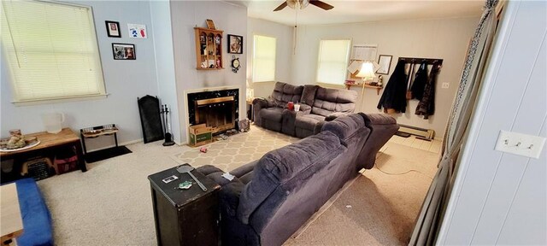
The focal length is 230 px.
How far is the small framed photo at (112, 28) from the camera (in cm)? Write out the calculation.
Endpoints: (113, 21), (113, 37)
Actual span ≈ 23.9 cm
Apparent span = 37 − 21 = 16 px
Distance = focal length × actual span ÷ apparent span = 230 × 23.9 ÷ 16 = 343.6 cm
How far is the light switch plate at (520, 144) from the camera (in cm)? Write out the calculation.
Endpoints: (496, 140), (542, 148)
Actual span ≈ 24.2 cm
Apparent span = √((542 − 496)² + (148 − 140)²) = 47 px
Distance = focal length × actual span ÷ apparent span = 230 × 24.2 ÷ 47 = 118.4 cm
